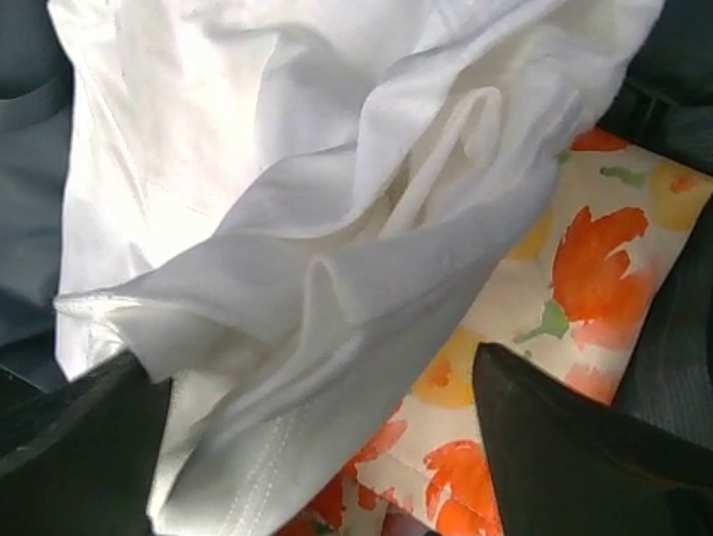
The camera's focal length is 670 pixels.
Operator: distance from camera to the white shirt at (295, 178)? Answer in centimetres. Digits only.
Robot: 15.2
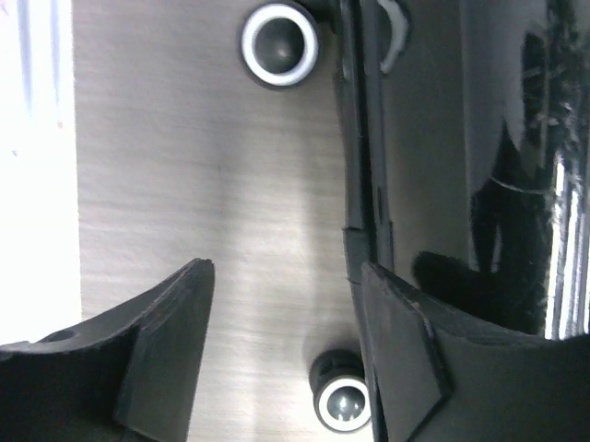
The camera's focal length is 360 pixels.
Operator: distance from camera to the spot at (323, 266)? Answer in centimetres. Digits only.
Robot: 32.1
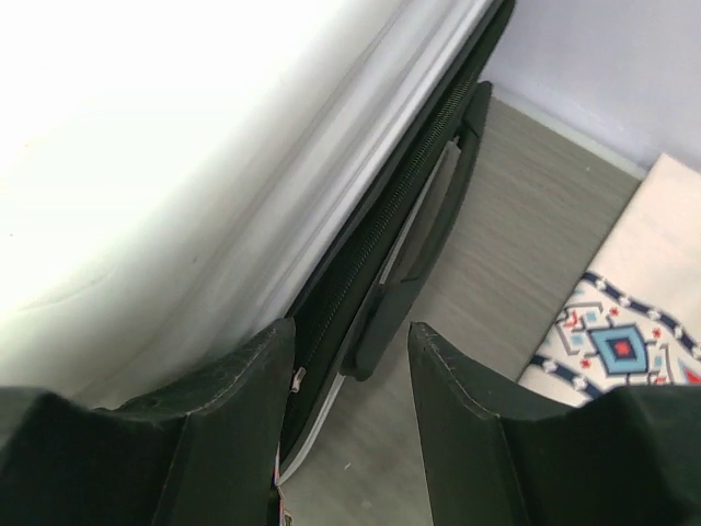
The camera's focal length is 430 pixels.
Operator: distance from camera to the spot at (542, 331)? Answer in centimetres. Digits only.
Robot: 27.4
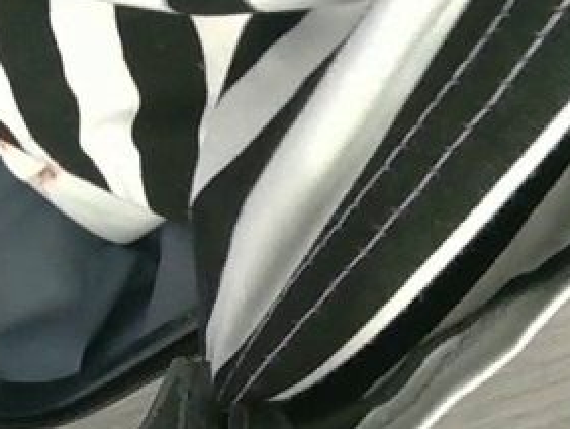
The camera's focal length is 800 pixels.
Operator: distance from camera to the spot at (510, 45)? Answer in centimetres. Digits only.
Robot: 11.1
